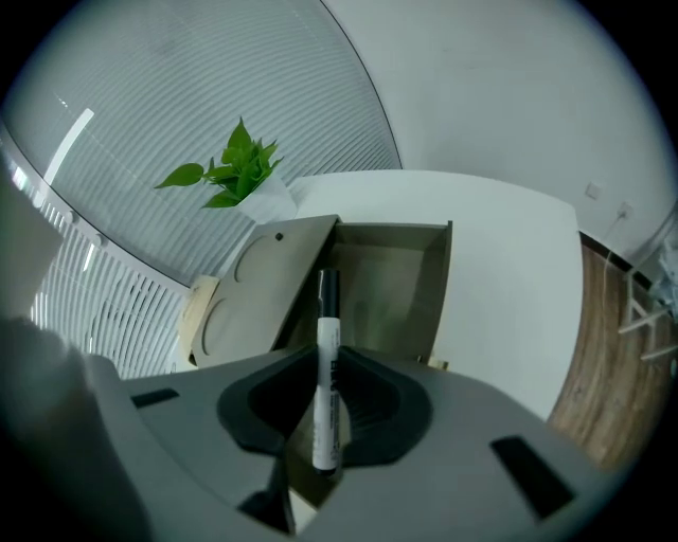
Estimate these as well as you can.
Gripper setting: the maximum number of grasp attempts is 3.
Tell me: the opened lid at [264, 286] or the marker at [325, 355], which is nearer the camera? Answer: Should be the marker.
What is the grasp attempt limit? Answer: 3 attempts
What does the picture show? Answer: A wide-angle view of a gripper holding a marker over an open box on a white table, with a potted plant nearby.
How much distance separates the camera from the point at [292, 184]? Answer: Roughly 44.6 centimetres from the viewpoint.
how far is the point at [270, 361] from the marker at [325, 355] in real life Answer: Roughly 4.1 centimetres.
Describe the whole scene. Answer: A gripper holds a white marker with a black cap above an open, grey-brown box on a white table. A green leafy plant in a white pot stands near the window blinds. A pale wall and a wood-look floor are visible to the right.
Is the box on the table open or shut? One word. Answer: Open
